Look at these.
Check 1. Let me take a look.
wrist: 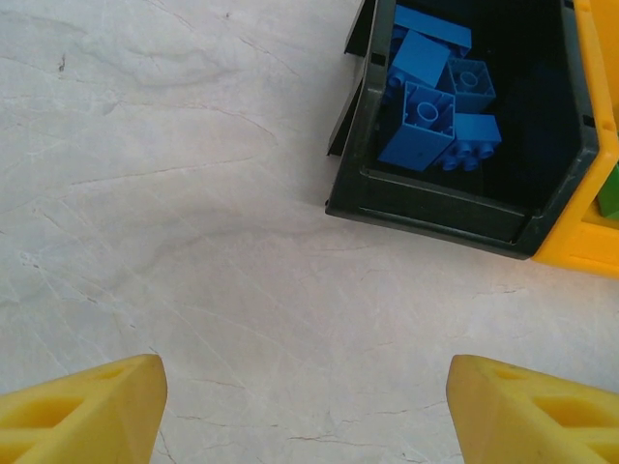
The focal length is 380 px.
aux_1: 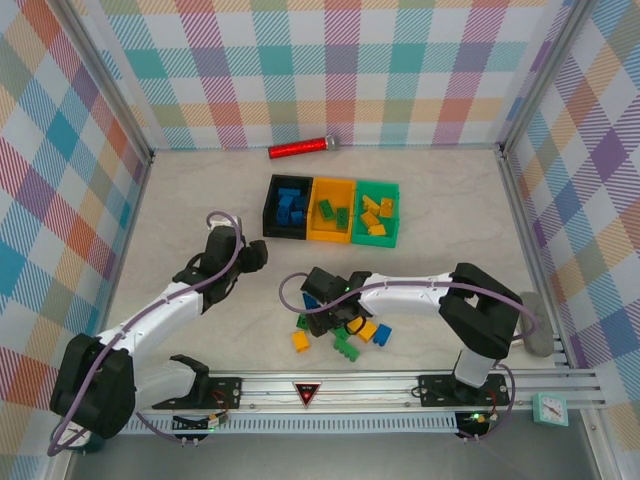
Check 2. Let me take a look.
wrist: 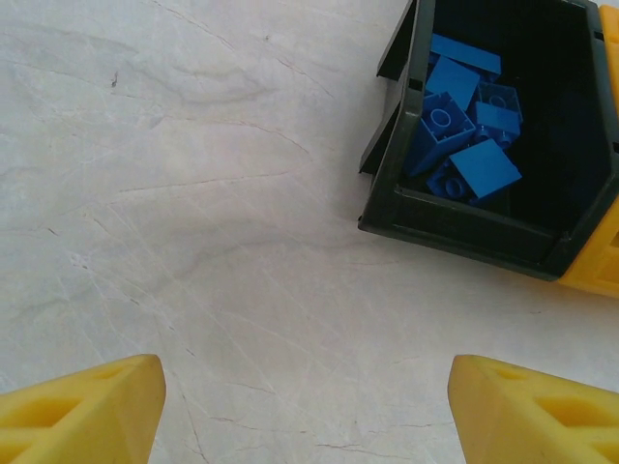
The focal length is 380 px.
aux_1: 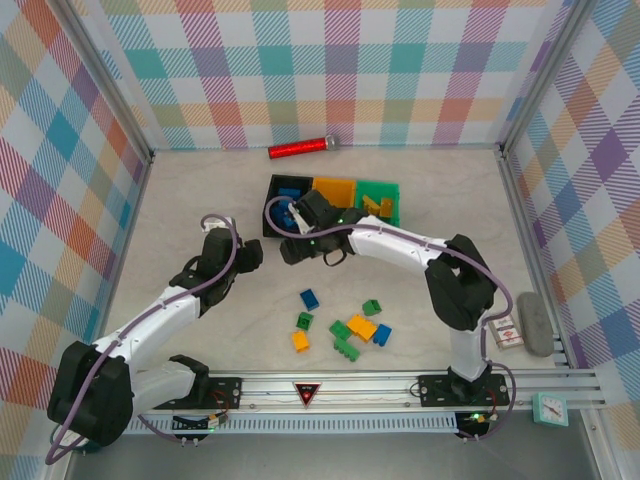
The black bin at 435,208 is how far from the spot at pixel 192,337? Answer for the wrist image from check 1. 14.0cm
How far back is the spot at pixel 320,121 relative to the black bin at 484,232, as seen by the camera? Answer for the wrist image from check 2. 6.1cm
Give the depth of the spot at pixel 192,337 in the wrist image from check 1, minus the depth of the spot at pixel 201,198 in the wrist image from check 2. -3.7cm
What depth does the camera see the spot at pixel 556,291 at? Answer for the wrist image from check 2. 24.7cm
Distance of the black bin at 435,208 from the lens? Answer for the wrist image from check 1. 19.8cm
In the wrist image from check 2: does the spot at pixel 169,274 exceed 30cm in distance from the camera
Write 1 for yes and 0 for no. 0
